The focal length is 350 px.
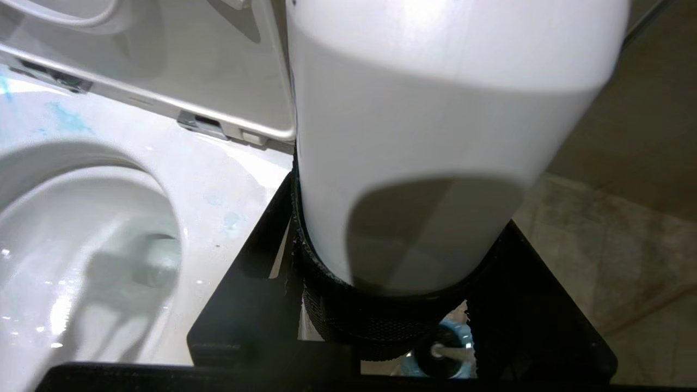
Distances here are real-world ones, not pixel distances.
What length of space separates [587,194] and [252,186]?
28.64 inches

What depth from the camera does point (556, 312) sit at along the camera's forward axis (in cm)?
7.5

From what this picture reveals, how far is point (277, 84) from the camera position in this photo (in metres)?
0.264

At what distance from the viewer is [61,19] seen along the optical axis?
10.54 inches

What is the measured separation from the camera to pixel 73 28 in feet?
0.899

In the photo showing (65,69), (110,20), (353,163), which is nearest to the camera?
(353,163)

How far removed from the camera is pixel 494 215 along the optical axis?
68 millimetres

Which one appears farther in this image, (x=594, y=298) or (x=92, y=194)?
(x=594, y=298)

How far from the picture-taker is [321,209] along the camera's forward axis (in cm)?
7.6

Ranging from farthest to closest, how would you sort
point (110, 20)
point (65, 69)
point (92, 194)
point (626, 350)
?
point (626, 350)
point (92, 194)
point (65, 69)
point (110, 20)

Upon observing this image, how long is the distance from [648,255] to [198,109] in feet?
2.827

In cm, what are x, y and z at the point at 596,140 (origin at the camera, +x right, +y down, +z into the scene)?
(43.9, -9.7, 62.3)

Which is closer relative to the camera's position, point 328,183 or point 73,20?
point 328,183

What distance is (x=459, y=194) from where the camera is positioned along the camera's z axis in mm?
61

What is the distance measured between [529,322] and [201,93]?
1.017 feet

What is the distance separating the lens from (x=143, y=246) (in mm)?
514

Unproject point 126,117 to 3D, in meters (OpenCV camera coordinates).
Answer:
(-0.238, -0.082, 0.370)

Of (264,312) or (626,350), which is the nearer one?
(264,312)

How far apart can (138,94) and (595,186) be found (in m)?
0.836

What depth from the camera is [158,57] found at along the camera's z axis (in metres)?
0.281

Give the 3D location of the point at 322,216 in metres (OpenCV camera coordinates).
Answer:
(-0.006, 0.005, 0.077)

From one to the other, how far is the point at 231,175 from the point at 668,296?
83.6cm

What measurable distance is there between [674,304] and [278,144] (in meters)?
0.813
